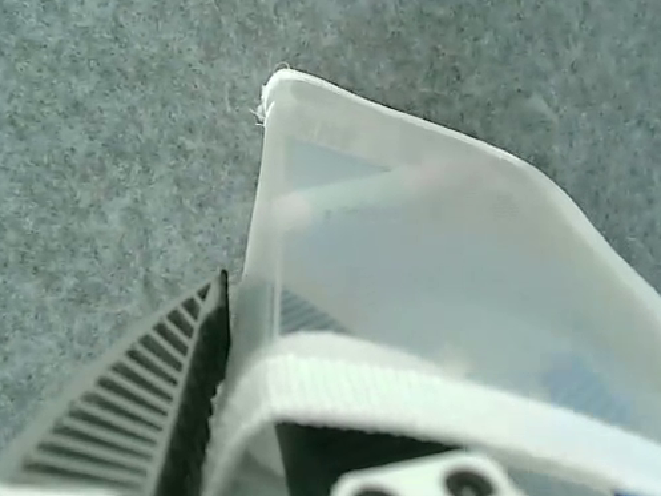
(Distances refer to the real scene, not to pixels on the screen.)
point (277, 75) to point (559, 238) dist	17 cm.
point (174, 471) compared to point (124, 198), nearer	Point (174, 471).
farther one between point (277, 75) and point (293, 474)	Point (277, 75).
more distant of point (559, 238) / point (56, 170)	Point (559, 238).
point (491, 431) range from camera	10 cm.
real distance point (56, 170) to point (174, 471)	19 cm.
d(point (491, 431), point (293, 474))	3 cm.
